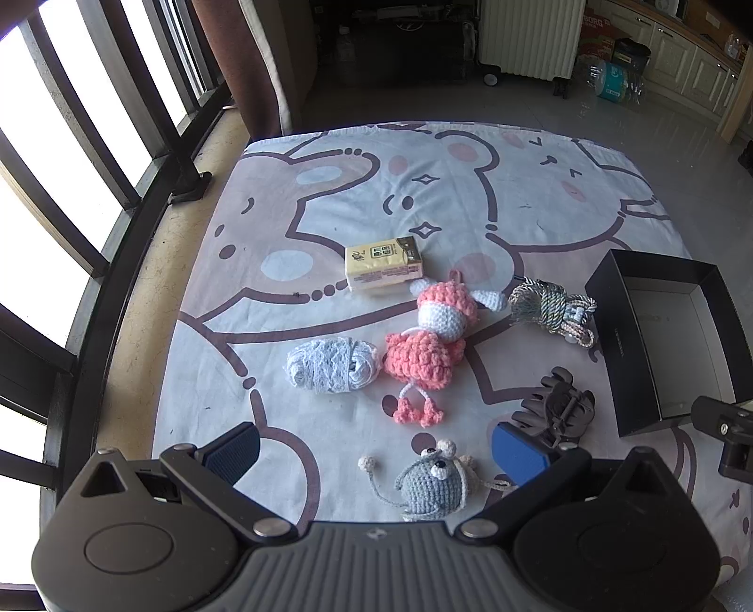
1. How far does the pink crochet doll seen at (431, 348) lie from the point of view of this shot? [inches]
11.1
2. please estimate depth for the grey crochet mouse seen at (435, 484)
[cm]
23.4
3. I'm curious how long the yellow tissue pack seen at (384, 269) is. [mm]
74
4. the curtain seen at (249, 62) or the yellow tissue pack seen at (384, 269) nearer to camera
yellow tissue pack
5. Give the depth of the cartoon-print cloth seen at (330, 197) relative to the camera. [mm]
436
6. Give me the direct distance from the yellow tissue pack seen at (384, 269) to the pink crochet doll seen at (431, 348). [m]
0.098
